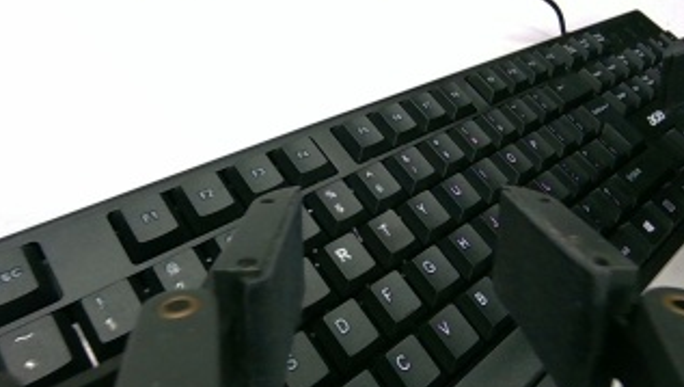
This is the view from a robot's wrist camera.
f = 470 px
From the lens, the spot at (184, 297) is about 7.3 cm away.
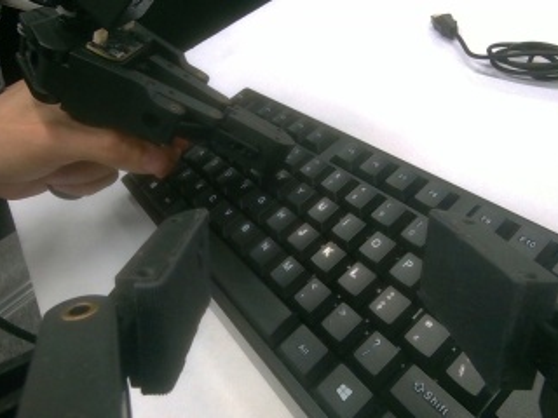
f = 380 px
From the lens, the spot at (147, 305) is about 6.8 cm away.
